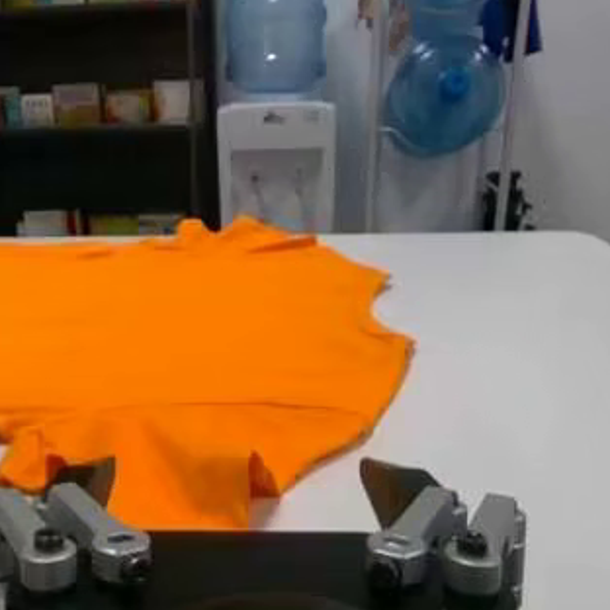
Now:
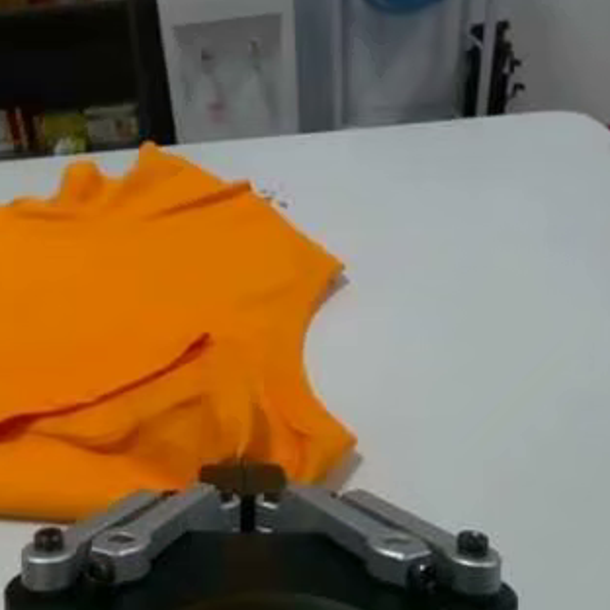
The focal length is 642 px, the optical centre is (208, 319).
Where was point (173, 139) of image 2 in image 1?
hidden
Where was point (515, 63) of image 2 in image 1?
[526, 206]
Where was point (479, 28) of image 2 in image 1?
[495, 175]
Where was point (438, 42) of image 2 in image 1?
[459, 183]
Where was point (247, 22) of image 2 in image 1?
[294, 152]
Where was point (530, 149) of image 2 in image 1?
[550, 255]
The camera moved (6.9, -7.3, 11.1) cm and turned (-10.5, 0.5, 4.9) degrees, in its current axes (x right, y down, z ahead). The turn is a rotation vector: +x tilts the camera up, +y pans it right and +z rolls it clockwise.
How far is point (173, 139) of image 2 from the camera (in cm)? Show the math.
Same point in image 1: hidden, so can't triangulate
Depth by eye ≈ 181.0 cm
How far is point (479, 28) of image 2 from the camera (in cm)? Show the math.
Same point in image 1: (495, 175)
Lens distortion: small
Without the rotation = (495, 175) rotated by (10.5, -0.5, -4.9) degrees = (487, 20)
Parallax in x = 487 - 479 = 8 px, too small to triangulate
Depth by eye ≈ 160.3 cm
